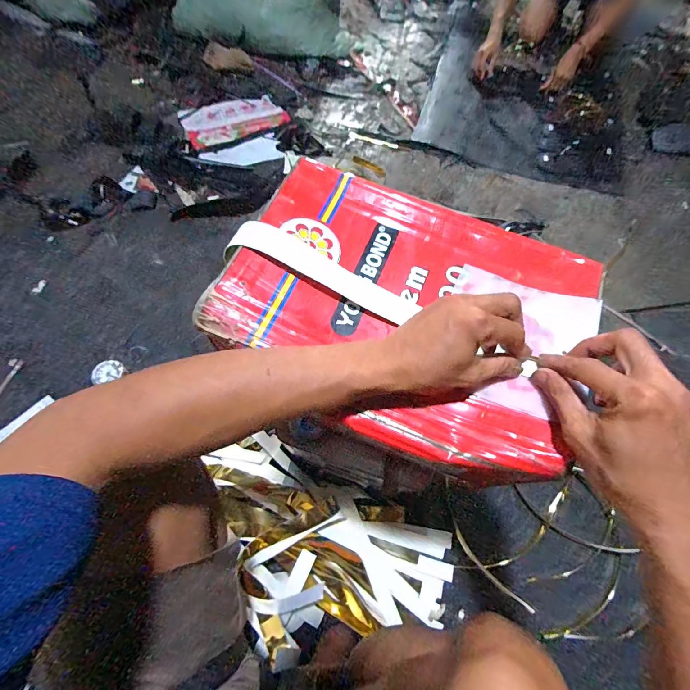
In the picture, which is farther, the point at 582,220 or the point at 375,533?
the point at 582,220

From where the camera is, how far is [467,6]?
5.100 feet

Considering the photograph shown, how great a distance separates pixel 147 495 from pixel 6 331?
725 mm

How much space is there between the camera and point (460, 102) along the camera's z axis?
128.0 cm

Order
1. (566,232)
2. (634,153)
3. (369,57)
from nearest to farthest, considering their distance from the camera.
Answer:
(566,232)
(634,153)
(369,57)

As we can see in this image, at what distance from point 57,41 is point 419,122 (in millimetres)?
1340

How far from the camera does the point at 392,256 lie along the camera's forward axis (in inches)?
14.60

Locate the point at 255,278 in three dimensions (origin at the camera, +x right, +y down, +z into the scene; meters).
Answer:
(-0.084, -0.062, 0.329)

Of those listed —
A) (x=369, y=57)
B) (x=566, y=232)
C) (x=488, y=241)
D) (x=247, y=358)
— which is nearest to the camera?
(x=247, y=358)

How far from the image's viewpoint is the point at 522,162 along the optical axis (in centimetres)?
115.9

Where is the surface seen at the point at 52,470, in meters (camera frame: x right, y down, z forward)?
(-0.180, 0.078, 0.217)

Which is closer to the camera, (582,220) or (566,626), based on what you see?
(566,626)

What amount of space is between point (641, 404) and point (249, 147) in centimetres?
116.3

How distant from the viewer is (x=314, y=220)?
1.214 feet

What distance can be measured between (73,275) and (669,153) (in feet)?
6.113

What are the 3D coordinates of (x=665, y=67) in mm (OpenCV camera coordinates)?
(1200, -1038, 1309)

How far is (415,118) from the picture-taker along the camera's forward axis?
48.96 inches

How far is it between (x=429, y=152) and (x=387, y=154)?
146 mm

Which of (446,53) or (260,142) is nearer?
(260,142)

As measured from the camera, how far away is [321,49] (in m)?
1.309

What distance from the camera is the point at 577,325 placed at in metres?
0.331

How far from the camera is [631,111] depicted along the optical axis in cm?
124.9

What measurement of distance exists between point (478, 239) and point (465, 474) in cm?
51.4
